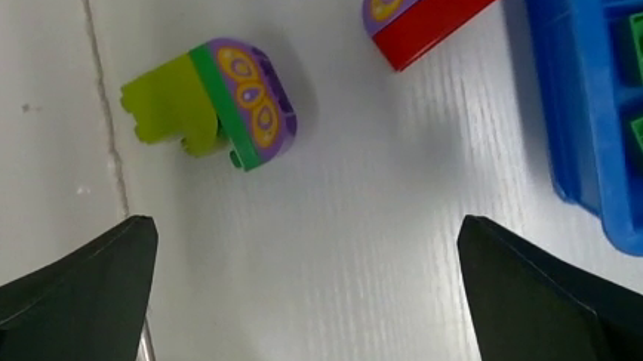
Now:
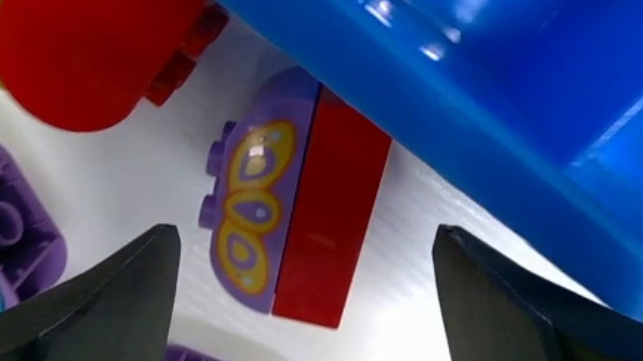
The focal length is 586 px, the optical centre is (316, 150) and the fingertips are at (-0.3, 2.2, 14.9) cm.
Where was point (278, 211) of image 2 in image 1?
out of view
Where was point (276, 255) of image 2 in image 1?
[404, 7]
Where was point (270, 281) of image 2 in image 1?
[388, 19]
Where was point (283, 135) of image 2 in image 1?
out of view
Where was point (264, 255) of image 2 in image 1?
[399, 2]
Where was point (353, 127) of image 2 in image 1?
out of view
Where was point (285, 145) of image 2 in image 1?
out of view
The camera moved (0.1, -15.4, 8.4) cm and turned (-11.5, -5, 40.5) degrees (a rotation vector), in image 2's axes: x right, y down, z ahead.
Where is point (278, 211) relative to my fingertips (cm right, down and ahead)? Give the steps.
Match in image 1: out of view, so can't triangulate
Depth ≈ 14.7 cm
Right of the camera = (x - centre x) * depth / focal length = (278 - 316) * 14.7 / 586 = -1.0 cm
Down from the camera = (y - centre y) * depth / focal length = (211 - 150) * 14.7 / 586 = 1.5 cm
From the fingertips = (right, down, depth) - fingertips = (-1.0, 1.5, 14.7) - (-0.3, 2.2, 14.9) = (-0.7, -0.7, -0.2) cm
Between the fingers? yes
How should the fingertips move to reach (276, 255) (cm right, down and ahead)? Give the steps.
Match in image 1: (404, 7)
Lens distortion: small
With the camera's turn undone = (404, 7) rotated by (11.5, 5, -40.5) degrees = (294, -162)
Disparity in y = -162 - 255 = -417 px
Pixels from centre = -162 - 150 = -312 px
Depth = (focal length * move down - pixels from centre * move ahead) / disparity = (586 * (-15.4) - (-312) * 8.4) / (-417) = (-9024.4 - (-2620.8)) / (-417) = -6403.6 / (-417) = 15.4 cm
Right of the camera = (x - centre x) * depth / focal length = (276 - 316) * 15.4 / 586 = -1.1 cm
Down from the camera = (y - centre y) * depth / focal length = (255 - 150) * 15.4 / 586 = 2.8 cm
From the fingertips = (right, down, depth) - fingertips = (-1.1, 2.8, 15.4) - (-0.3, 2.2, 14.9) = (-0.8, 0.6, 0.5) cm
Between the fingers? yes
